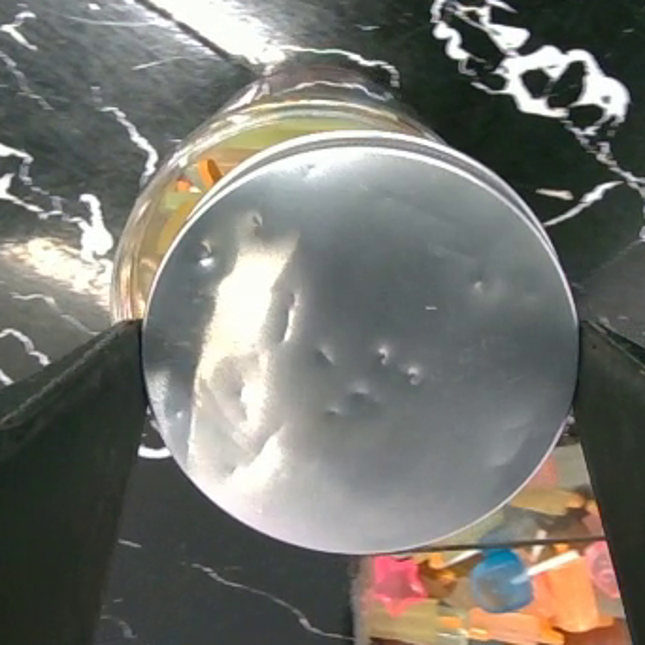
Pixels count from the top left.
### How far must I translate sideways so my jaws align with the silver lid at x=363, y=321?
0.1 cm right

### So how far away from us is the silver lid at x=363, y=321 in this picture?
13.6 cm

